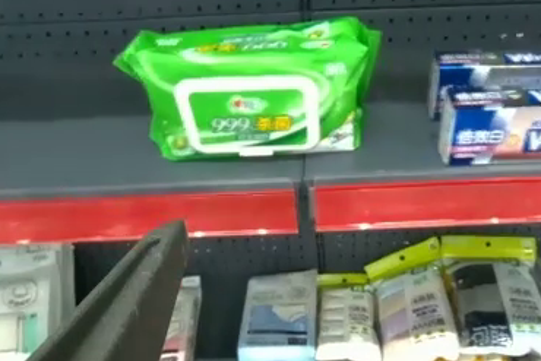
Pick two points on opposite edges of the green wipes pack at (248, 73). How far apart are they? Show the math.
True size: about 11.0 cm
Endpoints: (245, 26), (254, 155)
Apparent size = sqrt((254 - 245)^2 + (155 - 26)^2) = 129 px
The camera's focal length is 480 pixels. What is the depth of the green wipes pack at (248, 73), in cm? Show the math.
Distance from the camera = focal length * true size / apparent size = 480 * 11.0 / 129 = 40.9 cm
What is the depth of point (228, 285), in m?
0.90
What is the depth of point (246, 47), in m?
0.40
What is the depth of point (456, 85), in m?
0.47
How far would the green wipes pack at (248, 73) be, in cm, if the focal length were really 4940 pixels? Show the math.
Distance from the camera = focal length * true size / apparent size = 4940 * 11.0 / 129 = 421.2 cm
